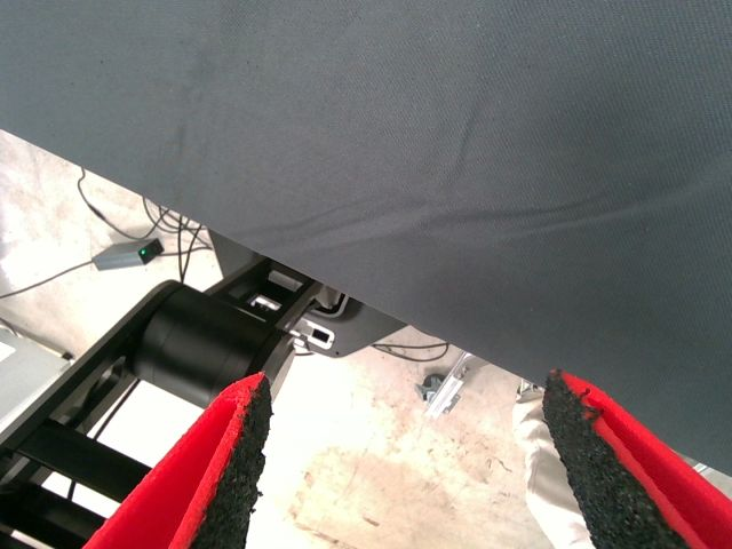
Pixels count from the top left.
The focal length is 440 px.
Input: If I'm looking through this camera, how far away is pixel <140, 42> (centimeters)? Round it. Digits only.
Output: 18
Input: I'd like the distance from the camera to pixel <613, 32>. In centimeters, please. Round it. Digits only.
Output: 14
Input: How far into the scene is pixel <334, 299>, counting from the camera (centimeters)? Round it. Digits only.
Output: 97
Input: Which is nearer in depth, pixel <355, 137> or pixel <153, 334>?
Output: pixel <355, 137>
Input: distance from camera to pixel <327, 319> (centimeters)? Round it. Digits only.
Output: 103
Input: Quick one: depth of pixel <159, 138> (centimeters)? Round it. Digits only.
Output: 21
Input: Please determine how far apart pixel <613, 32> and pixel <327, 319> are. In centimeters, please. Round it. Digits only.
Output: 92
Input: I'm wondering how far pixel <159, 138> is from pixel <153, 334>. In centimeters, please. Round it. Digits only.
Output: 34
